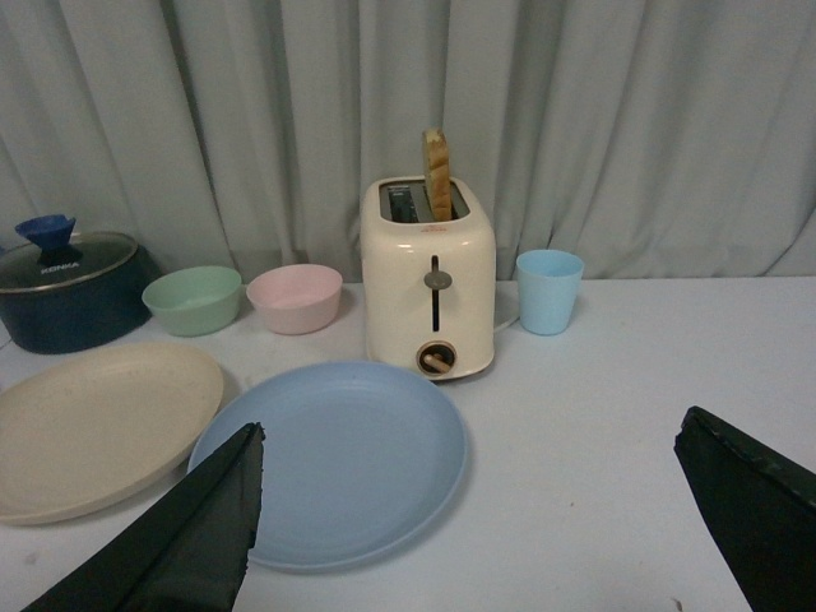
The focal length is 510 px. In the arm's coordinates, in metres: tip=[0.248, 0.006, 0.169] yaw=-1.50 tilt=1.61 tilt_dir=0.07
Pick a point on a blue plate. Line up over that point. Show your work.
Blue plate: at (334, 460)
Going straight down, the gripper lands: below the picture
Gap right in the picture ≈ -0.080 m
Gap up in the picture ≈ 0.250 m
Picture right, in the arm's axes = (cos(yaw), sin(yaw)) = (cos(-1.50), sin(-1.50)) = (0.071, -0.997)
Picture up, in the arm's axes = (-sin(yaw), cos(yaw)) = (0.997, 0.071)
Move = gap right * picture right + gap up * picture up = -0.080 * (0.071, -0.997) + 0.250 * (0.997, 0.071) = (0.244, 0.098) m
Goal = tip + move = (0.248, 0.006) + (0.244, 0.098) = (0.492, 0.104) m
Length of the move = sqrt(0.244^2 + 0.098^2) = 0.263 m
Lined up to begin with (within 0.02 m)? 0.263 >= 0.02, so no
